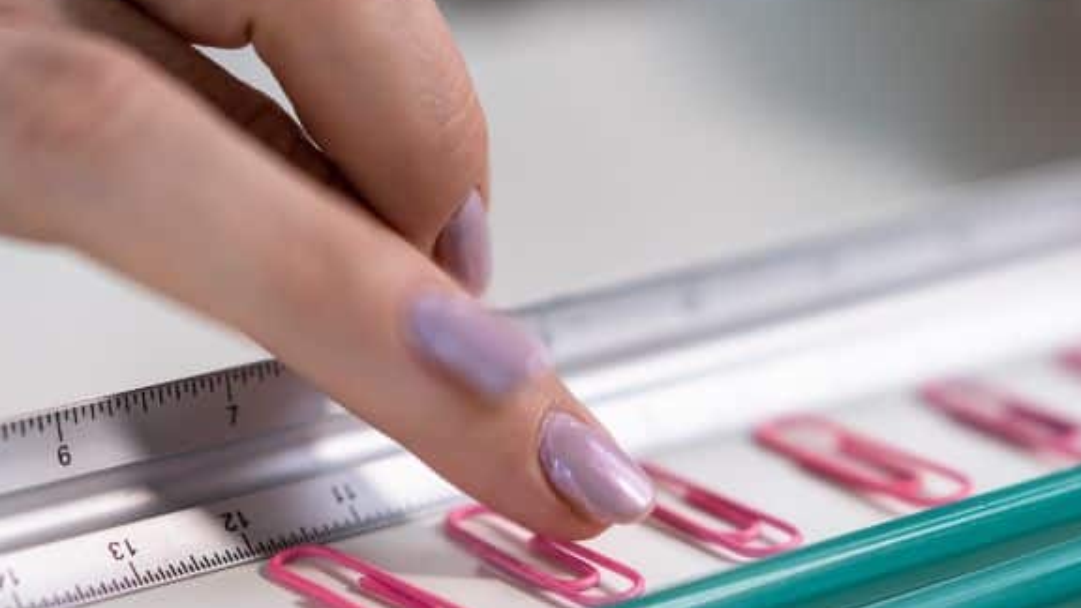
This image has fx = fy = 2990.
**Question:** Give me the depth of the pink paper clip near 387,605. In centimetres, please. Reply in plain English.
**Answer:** From where the picture was taken, the pink paper clip near 387,605 is about 33 cm away.

